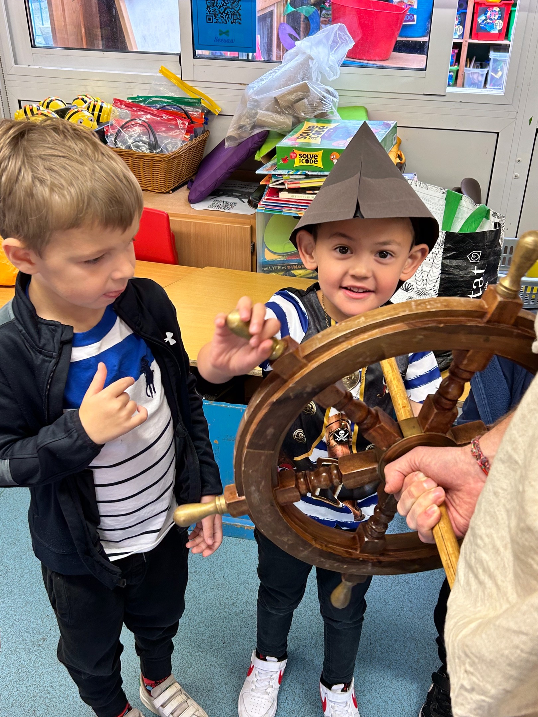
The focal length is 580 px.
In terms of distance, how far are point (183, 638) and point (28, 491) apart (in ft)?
2.83

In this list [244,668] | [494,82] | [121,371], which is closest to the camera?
[121,371]

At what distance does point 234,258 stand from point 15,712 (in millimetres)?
1613

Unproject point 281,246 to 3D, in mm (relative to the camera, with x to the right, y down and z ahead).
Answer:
(45, -410, 2125)

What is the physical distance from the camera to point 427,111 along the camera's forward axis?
2.27m

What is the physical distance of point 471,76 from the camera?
3.15 metres

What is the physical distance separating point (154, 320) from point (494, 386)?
0.64 m

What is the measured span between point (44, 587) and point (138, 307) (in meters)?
1.17

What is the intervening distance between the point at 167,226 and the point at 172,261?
16cm

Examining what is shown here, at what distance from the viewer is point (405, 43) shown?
2268mm

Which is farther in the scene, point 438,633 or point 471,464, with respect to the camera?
point 438,633

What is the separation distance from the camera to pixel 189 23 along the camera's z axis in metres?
2.40

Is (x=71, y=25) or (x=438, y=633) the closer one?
(x=438, y=633)

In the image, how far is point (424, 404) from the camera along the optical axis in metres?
0.77

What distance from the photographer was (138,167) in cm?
235

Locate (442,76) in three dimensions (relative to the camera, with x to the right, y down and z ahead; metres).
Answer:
(0.66, -1.07, 2.22)

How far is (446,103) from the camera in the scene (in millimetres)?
2246

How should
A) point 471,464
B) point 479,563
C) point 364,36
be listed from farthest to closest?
1. point 364,36
2. point 471,464
3. point 479,563

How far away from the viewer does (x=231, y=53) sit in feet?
7.87

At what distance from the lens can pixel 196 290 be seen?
2.02 metres

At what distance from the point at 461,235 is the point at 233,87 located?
1.32 m

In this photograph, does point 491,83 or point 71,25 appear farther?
point 491,83

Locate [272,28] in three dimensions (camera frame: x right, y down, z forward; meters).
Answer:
(0.01, -1.33, 2.34)
